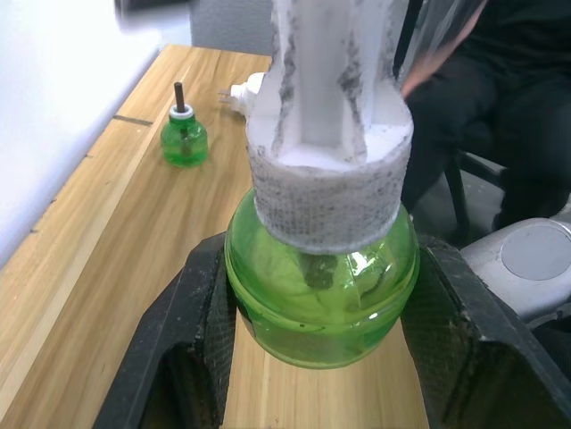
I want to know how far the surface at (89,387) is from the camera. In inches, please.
8.2 in
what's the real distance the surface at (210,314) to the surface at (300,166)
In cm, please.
3.1 cm
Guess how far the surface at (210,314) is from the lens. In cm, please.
6.3 cm
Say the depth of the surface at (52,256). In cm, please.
26.1 cm
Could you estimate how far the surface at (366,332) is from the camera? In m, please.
0.070 m
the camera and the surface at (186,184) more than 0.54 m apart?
no
